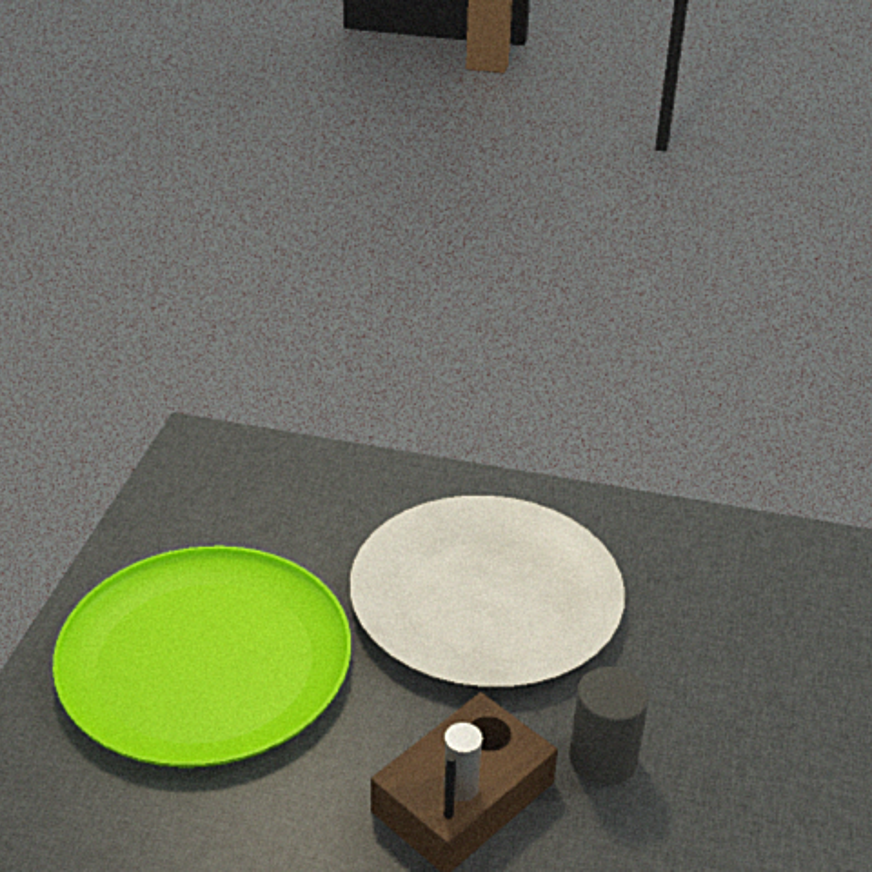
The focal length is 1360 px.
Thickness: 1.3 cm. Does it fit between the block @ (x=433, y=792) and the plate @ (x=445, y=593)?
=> Yes.
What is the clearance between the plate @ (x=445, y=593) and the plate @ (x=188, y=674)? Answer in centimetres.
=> About 0.8 cm.
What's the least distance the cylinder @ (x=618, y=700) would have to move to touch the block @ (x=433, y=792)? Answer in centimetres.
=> About 1.9 cm.
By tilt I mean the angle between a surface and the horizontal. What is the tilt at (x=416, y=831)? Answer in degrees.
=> About 89 deg.
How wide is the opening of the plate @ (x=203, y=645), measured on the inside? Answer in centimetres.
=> About 22.4 cm.
